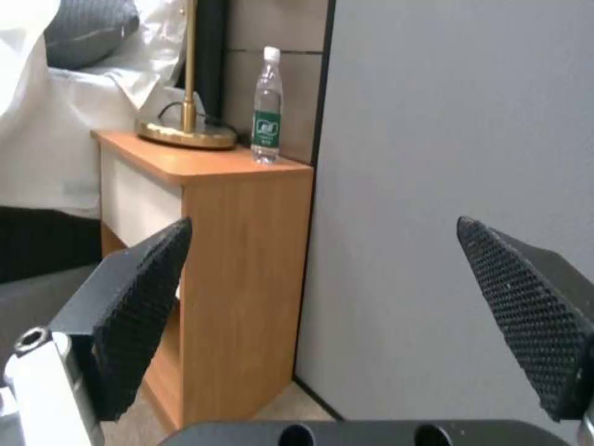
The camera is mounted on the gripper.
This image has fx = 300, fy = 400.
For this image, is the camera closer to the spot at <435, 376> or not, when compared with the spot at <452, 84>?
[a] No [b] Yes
a
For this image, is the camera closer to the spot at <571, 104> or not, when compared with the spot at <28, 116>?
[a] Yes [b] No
a
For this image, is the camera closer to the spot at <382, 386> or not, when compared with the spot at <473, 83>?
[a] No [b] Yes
a
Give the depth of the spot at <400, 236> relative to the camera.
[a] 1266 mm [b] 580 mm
b
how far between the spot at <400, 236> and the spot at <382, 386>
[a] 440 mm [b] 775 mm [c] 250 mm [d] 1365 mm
c
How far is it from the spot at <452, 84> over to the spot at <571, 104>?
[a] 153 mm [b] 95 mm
a
